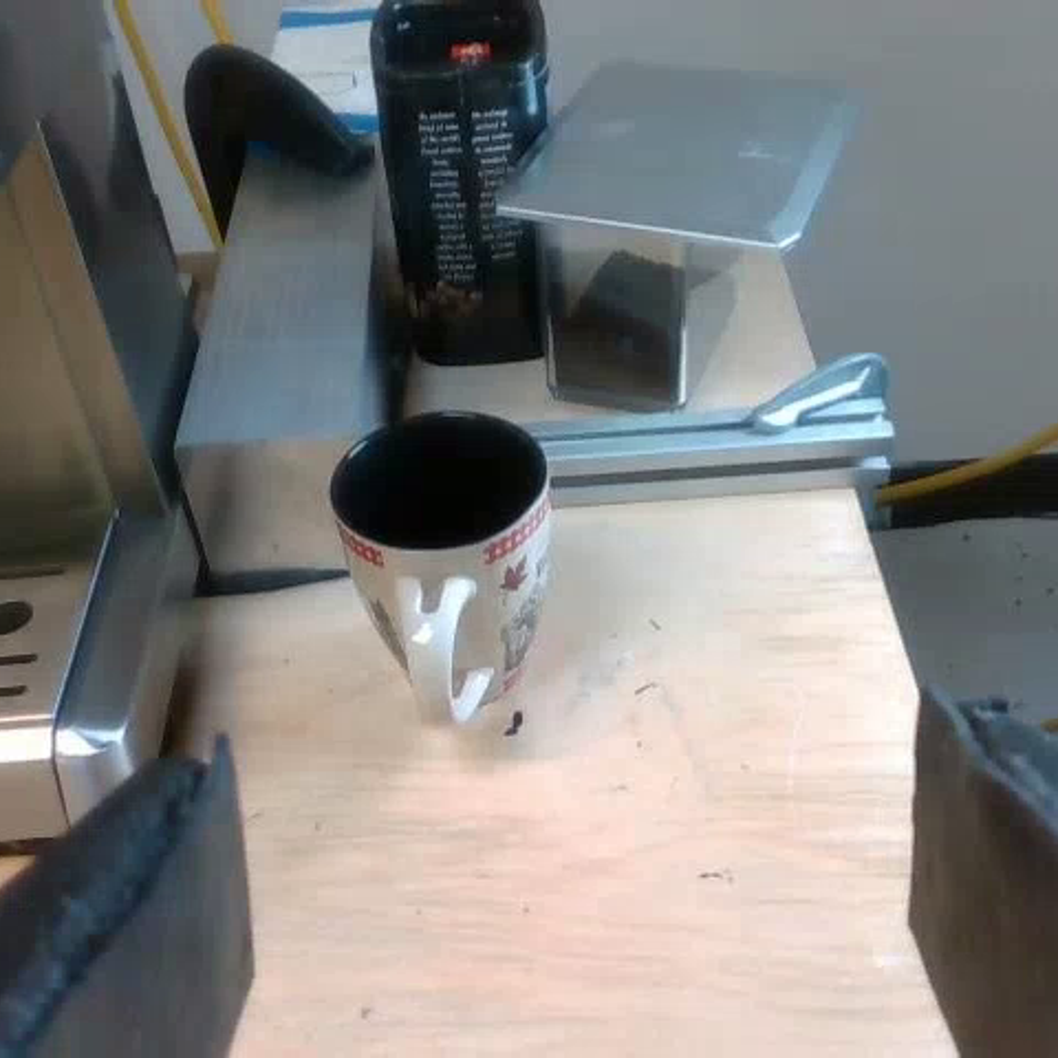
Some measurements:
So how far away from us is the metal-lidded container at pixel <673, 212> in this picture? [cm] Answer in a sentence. The metal-lidded container at pixel <673, 212> is at a depth of 59.9 cm.
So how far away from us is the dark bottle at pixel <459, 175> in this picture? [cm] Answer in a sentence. The dark bottle at pixel <459, 175> is at a depth of 64.1 cm.
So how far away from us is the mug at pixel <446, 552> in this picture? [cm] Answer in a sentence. The mug at pixel <446, 552> is at a depth of 47.1 cm.
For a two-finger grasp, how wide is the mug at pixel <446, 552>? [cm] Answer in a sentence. A grasp on the mug at pixel <446, 552> requires a jaw opening of about 7.5 cm.
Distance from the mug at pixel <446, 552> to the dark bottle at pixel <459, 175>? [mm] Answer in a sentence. Measured in 3D, the distance from the dark bottle at pixel <459, 175> to the mug at pixel <446, 552> is 247 mm.
